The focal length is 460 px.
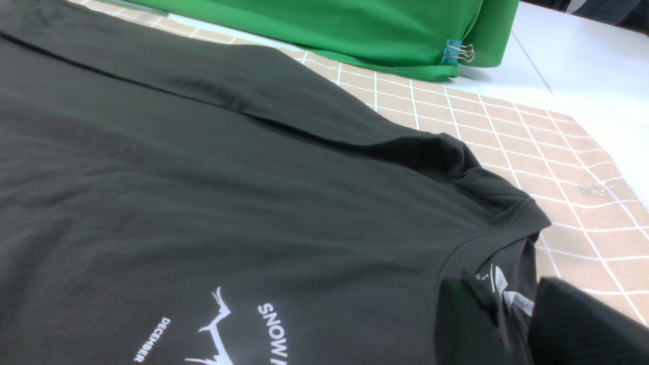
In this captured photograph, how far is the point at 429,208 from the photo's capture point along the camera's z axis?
397mm

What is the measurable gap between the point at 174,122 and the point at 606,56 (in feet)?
3.181

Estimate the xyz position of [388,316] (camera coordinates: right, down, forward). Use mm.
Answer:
(34, 80, 294)

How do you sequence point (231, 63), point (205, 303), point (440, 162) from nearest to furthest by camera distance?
1. point (205, 303)
2. point (440, 162)
3. point (231, 63)

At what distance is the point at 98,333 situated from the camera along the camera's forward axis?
0.797ft

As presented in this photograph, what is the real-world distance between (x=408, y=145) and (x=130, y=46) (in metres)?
0.332

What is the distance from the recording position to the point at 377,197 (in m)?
0.393

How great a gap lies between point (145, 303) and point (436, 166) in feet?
0.925

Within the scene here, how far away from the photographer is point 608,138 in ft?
2.041

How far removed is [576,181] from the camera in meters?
0.494

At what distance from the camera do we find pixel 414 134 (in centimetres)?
42.6

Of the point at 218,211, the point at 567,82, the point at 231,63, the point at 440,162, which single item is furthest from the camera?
the point at 567,82

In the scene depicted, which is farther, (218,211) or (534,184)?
(534,184)

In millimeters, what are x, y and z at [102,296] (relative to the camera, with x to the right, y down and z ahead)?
(-131, 60, 261)

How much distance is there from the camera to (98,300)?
25.8 centimetres

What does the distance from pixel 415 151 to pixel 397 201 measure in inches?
2.53

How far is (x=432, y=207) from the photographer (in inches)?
15.64

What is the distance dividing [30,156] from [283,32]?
1.253ft

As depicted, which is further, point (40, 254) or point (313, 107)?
point (313, 107)

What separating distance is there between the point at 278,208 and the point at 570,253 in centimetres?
24.7

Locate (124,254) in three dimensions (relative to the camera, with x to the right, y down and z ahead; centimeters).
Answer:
(-13.0, 3.9, 28.7)

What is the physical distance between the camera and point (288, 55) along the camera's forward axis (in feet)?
1.983

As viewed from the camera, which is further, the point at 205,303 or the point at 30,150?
the point at 30,150
